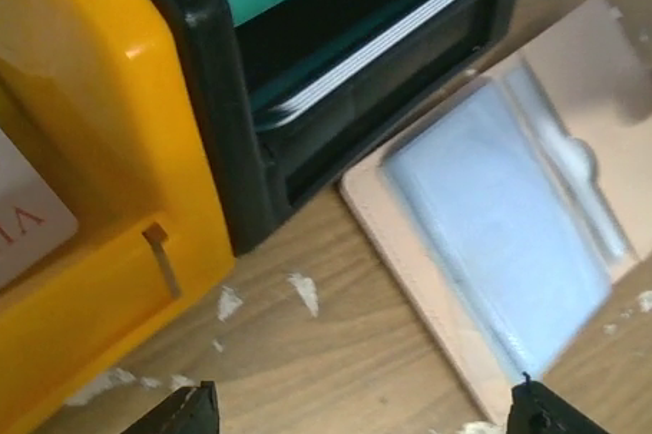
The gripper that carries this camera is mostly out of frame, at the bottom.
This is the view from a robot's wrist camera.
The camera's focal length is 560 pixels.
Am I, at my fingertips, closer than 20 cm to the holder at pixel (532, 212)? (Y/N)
Y.
